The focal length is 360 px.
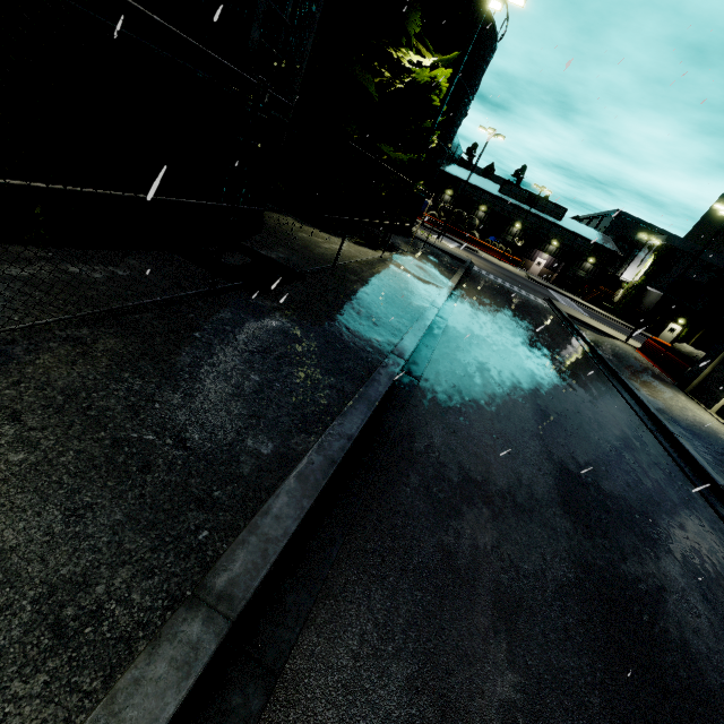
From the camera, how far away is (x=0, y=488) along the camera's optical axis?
248 centimetres

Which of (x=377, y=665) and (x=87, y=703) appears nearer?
(x=87, y=703)

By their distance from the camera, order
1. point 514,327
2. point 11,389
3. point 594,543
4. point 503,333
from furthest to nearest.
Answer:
point 514,327
point 503,333
point 594,543
point 11,389

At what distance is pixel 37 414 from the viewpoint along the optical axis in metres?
3.04

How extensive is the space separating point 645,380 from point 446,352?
15.0 meters

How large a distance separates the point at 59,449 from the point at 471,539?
13.0ft

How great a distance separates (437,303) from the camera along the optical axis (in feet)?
38.3

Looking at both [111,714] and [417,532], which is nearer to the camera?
[111,714]

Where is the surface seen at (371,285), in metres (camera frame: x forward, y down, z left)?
(11.38, -2.40, -0.30)

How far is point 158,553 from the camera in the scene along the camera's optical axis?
2.78 meters

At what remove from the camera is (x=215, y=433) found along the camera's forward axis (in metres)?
3.94

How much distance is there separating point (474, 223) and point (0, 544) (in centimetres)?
6404

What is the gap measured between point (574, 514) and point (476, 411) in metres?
2.22

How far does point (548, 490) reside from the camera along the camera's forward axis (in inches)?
216

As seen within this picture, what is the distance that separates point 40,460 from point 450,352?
792cm

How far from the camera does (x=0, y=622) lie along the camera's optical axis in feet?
6.89

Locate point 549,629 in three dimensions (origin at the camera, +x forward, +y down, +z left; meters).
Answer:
(3.42, 2.53, -1.77)

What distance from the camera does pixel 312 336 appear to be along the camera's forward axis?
6637mm

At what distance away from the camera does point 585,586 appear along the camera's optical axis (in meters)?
4.10

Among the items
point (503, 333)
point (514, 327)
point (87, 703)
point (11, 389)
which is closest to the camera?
point (87, 703)

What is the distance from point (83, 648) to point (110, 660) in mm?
175

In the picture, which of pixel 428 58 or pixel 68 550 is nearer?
pixel 68 550

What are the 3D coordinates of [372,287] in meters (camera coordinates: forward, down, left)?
(11.25, -2.30, -0.33)
